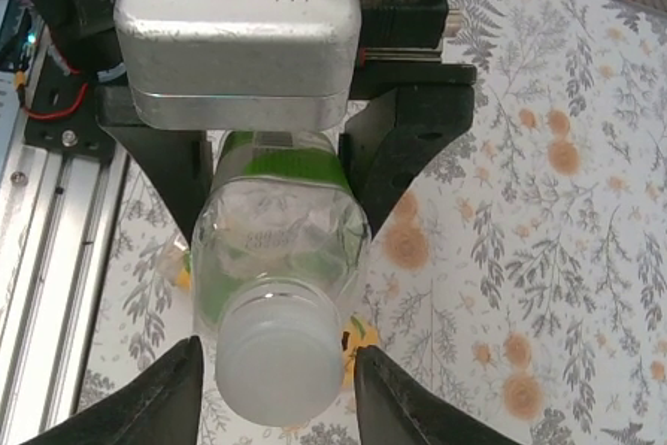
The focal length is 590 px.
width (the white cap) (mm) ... 31
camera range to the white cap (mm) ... 145
